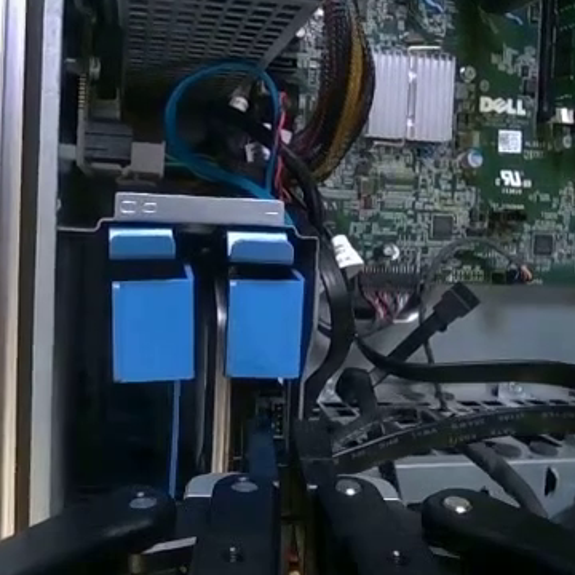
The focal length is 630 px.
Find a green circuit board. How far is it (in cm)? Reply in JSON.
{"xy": [518, 99], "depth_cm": 32.2}
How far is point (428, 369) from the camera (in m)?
0.302
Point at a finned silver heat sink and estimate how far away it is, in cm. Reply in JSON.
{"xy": [409, 98], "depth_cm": 30.6}
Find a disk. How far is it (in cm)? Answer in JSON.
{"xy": [262, 309], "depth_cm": 16.6}
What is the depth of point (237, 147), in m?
0.234
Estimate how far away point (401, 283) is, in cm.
31.3
